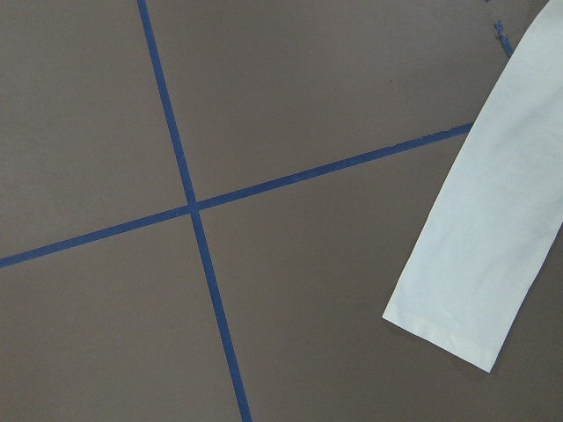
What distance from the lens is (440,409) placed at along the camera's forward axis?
41.3cm

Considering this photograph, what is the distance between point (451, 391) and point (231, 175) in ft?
1.064

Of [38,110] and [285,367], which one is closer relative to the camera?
[285,367]

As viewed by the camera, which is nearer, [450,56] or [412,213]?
[412,213]

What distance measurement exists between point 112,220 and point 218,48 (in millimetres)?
237

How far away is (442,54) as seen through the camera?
1.569ft

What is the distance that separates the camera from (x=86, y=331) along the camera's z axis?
439mm

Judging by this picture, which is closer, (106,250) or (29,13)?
(106,250)

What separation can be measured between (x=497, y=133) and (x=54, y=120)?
51.1cm

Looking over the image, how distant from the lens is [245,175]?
0.462 meters

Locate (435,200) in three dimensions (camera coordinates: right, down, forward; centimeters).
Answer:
(16.9, -1.5, 44.9)

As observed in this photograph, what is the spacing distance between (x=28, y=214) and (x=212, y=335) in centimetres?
25.1

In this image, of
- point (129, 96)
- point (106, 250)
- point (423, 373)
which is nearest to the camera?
point (423, 373)

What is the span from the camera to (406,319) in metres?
0.427

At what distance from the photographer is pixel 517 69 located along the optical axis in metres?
0.470

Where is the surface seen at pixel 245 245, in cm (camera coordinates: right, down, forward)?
(-3.9, 3.5, 44.8)

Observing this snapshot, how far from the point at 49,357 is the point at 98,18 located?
40.0 centimetres

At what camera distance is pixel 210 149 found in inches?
18.45

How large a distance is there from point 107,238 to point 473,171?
0.412 metres

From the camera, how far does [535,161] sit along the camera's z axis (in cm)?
45.1

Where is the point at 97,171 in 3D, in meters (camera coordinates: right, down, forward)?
(-0.212, -0.048, 0.469)

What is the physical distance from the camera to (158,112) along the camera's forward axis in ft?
1.570

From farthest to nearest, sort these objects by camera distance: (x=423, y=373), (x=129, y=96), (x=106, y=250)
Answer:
(x=129, y=96), (x=106, y=250), (x=423, y=373)
